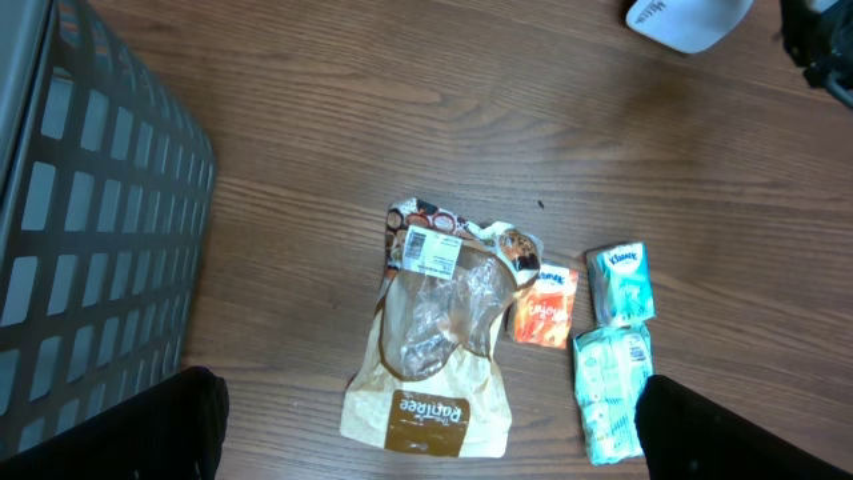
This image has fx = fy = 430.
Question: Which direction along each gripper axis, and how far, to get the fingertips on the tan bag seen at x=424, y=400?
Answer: 3 mm left; 217 mm down; 205 mm forward

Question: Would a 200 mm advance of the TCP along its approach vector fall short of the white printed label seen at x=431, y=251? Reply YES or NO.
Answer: YES

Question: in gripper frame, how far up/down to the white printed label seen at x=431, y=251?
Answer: 102 mm down

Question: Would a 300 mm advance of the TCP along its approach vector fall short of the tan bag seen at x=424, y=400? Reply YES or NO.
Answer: NO

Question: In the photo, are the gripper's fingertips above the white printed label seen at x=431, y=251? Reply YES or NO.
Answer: NO

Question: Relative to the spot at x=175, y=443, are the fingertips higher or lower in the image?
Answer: higher

